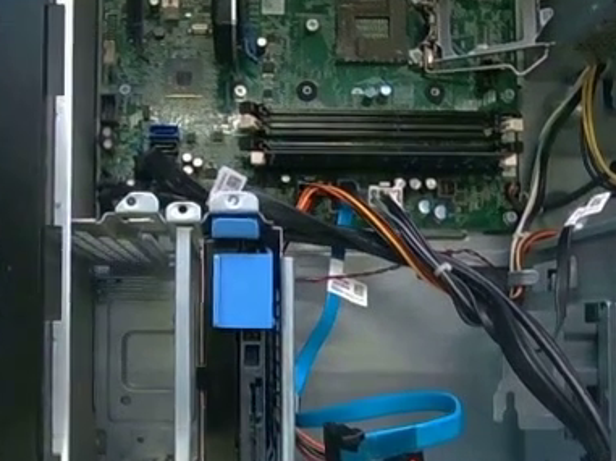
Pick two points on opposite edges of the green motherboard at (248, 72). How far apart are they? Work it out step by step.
Actual span ≈ 23.9 cm
Edge pixels: (102, 72), (513, 72)
Span in pixels = 513 - 102 = 411 px
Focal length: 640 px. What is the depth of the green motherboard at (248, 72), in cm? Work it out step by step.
Depth = focal length * actual span / span in pixels = 640 * 23.9 / 411 = 37.2 cm
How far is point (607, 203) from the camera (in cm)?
29.6
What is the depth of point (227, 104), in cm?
37.1
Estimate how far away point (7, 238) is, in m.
0.21
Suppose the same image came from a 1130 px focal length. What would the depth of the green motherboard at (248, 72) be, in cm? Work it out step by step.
Depth = focal length * actual span / span in pixels = 1130 * 23.9 / 411 = 65.7 cm
